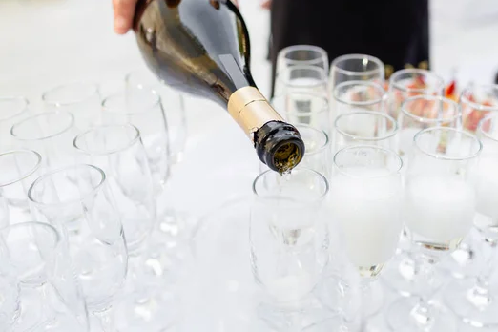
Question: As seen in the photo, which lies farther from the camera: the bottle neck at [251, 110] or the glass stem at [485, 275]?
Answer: glass stem

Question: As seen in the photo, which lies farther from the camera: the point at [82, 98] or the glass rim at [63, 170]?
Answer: point at [82, 98]

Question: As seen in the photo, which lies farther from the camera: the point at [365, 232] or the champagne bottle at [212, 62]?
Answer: champagne bottle at [212, 62]

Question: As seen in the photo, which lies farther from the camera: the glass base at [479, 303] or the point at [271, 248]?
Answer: glass base at [479, 303]

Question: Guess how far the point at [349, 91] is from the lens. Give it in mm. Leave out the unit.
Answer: 790

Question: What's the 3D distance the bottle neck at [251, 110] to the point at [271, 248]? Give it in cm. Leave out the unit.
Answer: 9.2

